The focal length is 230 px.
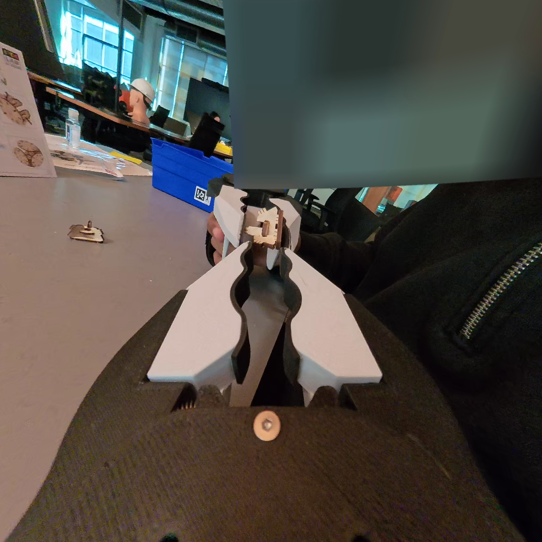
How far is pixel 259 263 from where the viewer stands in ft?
0.874

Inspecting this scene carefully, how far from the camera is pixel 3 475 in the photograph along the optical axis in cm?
9.7

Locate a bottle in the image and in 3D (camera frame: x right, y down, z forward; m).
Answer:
(72, 129), at (-0.488, -0.350, 0.561)

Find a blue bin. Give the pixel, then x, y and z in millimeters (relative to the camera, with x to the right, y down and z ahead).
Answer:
(181, 173), at (-196, -215, 501)

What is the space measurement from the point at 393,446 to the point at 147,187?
614 mm

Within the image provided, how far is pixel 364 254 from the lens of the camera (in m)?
0.359

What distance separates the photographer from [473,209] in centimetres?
19.9

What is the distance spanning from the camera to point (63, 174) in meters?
0.407

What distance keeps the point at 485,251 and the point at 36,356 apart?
1.022 ft

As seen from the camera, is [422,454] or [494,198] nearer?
[422,454]

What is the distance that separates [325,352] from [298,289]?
3.2cm

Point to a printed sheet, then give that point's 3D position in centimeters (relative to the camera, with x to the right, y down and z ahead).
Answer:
(20, 117), at (-36.6, -22.5, 33.3)

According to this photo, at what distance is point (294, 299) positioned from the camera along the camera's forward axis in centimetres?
10.3

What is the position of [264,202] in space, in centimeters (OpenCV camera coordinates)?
(-0.7, -7.3, 24.3)

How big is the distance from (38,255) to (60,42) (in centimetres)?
771.3

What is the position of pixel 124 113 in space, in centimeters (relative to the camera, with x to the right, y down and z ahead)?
(-133.1, -142.8, 206.8)

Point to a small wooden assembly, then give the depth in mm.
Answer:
(265,228), 150 mm

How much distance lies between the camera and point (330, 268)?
346 mm

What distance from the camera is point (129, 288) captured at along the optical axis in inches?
8.72

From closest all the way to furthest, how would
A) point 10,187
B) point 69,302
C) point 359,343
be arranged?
1. point 359,343
2. point 69,302
3. point 10,187

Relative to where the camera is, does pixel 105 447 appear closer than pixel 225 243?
Yes

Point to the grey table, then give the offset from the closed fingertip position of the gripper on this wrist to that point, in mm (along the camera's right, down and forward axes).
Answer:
(88,293), offset (-158, 34, 44)
